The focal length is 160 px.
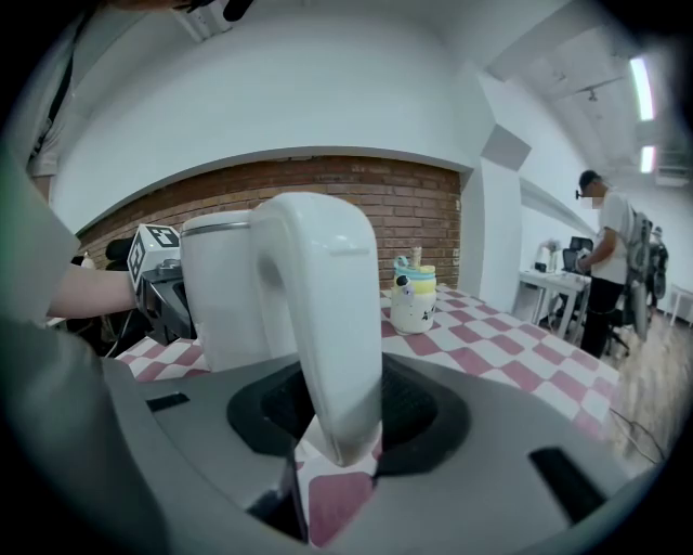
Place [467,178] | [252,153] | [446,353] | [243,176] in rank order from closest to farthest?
[446,353] → [252,153] → [243,176] → [467,178]

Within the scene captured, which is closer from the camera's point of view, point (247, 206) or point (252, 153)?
point (252, 153)

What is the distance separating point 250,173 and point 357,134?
0.580m

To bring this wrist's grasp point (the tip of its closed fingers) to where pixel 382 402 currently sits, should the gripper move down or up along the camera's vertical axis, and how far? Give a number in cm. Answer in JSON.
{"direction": "down", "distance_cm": 2.1}

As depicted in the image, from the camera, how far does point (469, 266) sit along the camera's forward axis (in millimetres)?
875

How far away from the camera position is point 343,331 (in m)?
0.067

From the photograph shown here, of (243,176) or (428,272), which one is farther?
(243,176)

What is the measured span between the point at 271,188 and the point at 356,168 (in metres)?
0.459

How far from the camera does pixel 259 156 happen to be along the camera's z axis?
623mm

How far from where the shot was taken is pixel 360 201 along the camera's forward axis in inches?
32.08

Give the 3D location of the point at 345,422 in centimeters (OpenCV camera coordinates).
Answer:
(-0.1, 7.7, 6.9)

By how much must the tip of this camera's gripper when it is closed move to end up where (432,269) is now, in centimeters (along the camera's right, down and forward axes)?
(21.3, -6.8, 26.9)

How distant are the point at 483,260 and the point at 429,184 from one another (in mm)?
537

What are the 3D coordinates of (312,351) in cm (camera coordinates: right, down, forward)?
(-1.5, 3.2, 6.4)

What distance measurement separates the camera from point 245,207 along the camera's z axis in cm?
74.4

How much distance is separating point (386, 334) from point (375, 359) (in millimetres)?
345

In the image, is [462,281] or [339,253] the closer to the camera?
[339,253]

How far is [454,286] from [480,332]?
0.744 m

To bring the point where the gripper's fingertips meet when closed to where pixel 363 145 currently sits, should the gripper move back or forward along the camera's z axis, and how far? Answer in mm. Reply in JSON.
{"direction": "forward", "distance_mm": 529}

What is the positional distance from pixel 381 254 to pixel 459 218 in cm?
58.6

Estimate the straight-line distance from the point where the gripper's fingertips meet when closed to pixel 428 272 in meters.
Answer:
0.329

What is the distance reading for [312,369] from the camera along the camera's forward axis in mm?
65

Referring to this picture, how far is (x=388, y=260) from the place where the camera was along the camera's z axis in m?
0.897

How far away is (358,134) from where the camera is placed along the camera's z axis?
621mm

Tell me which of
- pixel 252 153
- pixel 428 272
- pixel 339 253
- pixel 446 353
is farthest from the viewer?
pixel 252 153

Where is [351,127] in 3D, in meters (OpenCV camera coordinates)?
(0.014, -0.691, 0.609)

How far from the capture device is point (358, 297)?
7.0cm
